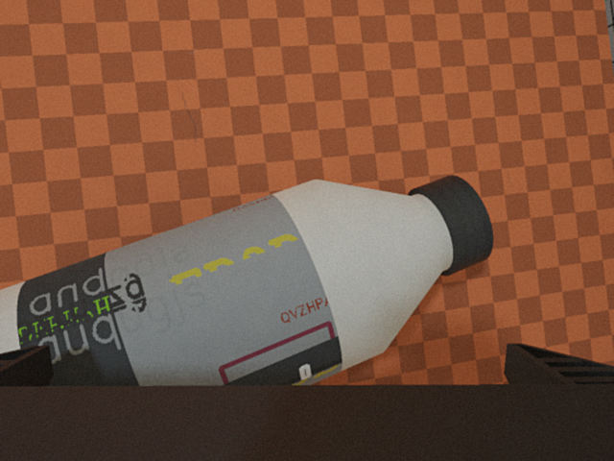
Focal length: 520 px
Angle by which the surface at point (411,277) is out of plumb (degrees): 57
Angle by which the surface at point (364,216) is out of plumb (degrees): 48
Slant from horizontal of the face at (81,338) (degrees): 24
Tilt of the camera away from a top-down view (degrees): 12
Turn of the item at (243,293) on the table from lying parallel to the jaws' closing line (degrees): 20
